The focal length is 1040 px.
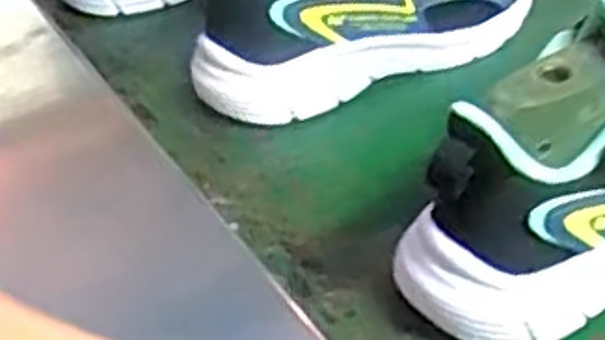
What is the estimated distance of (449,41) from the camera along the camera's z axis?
63.3 centimetres

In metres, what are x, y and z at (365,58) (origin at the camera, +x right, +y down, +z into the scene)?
(0.037, -0.065, 0.602)

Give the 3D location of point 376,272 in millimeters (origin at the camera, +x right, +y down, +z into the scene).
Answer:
(36, 49, 498)

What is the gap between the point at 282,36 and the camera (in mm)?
573

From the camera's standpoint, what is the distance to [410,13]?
61.1 cm

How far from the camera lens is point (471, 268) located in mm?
444

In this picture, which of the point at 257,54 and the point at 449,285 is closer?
the point at 449,285

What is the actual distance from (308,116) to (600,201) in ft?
0.684

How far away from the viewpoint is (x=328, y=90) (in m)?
0.597

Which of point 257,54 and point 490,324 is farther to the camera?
point 257,54

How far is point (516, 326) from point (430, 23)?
0.235 metres

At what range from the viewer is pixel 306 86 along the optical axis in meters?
0.591

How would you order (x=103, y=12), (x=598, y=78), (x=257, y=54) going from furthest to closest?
(x=103, y=12)
(x=257, y=54)
(x=598, y=78)

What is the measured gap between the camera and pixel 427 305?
458 mm

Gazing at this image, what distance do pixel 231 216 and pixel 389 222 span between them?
3.18 inches

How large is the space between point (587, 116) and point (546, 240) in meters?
0.056

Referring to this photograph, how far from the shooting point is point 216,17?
0.581 meters

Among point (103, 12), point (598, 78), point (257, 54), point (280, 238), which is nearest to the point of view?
point (598, 78)

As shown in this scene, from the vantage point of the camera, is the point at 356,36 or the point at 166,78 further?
the point at 166,78

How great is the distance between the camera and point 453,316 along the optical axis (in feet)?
1.481

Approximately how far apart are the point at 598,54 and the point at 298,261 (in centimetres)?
17.3

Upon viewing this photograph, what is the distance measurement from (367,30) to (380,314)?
189 mm

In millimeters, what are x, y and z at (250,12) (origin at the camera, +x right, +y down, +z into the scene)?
(-28, -86, 564)
